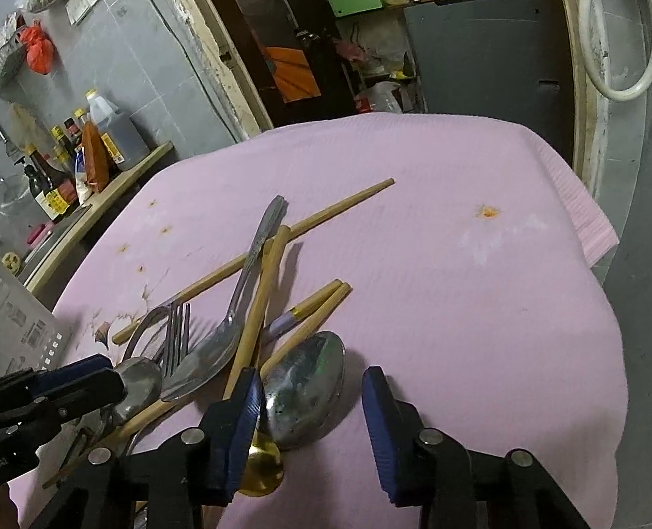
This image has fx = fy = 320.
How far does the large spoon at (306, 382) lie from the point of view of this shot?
106 mm.
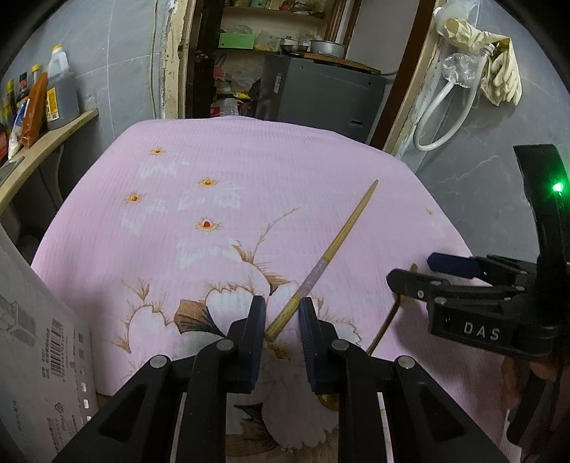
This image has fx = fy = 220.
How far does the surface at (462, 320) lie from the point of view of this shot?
71 mm.
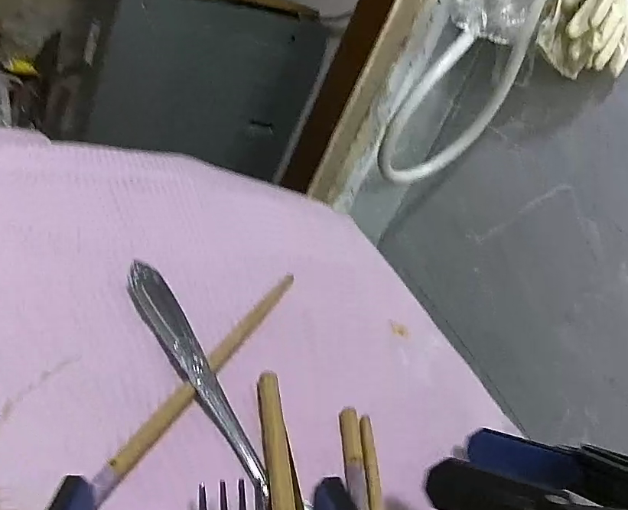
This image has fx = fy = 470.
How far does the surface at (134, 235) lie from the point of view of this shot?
229 mm.
